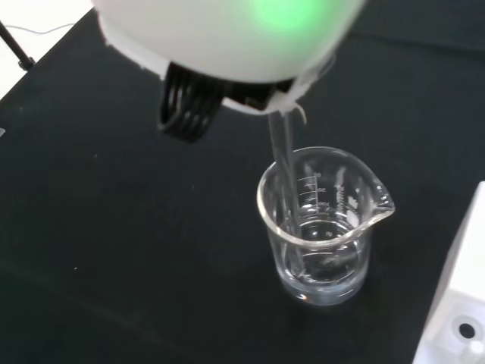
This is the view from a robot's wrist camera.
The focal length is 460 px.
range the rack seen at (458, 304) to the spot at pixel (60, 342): 26.6 centimetres
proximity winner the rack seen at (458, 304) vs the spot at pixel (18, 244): the rack seen at (458, 304)
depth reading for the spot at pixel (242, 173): 39.9 centimetres
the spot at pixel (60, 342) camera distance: 33.6 centimetres
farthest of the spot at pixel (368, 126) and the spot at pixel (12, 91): the spot at pixel (12, 91)
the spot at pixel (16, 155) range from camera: 45.4 centimetres
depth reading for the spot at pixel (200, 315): 33.1 centimetres
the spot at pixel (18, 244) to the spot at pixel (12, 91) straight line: 20.5 centimetres
